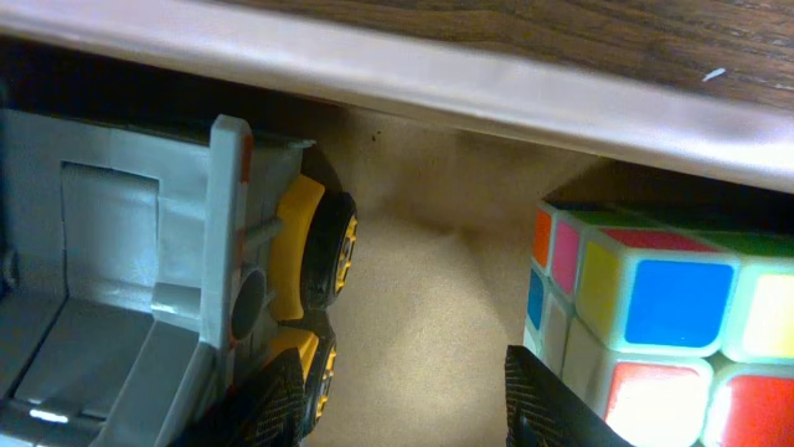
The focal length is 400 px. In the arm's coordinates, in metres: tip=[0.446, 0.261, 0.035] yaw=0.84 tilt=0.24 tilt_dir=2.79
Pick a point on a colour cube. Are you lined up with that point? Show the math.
Colour cube: pixel (658, 275)
Spot straight below the gripper: (404, 302)
Gap right in the picture ≈ 0.060 m
Gap up in the picture ≈ 0.023 m
Picture right, in the arm's axes = (cos(yaw), sin(yaw)) = (cos(0.84), sin(0.84)) = (0.667, 0.745)
Picture up, in the arm's axes = (-sin(yaw), cos(yaw)) = (-0.745, 0.667)
Move = gap right · picture right + gap up · picture up = 0.060 · (0.667, 0.745) + 0.023 · (-0.745, 0.667) = (0.023, 0.060) m
Target = tip + move = (0.446, 0.261) + (0.023, 0.060) = (0.469, 0.321) m
Distance to move = √(0.023² + 0.060²) = 0.064 m
Lined up (within 0.02 m)? 0.064 ≥ 0.02, so no
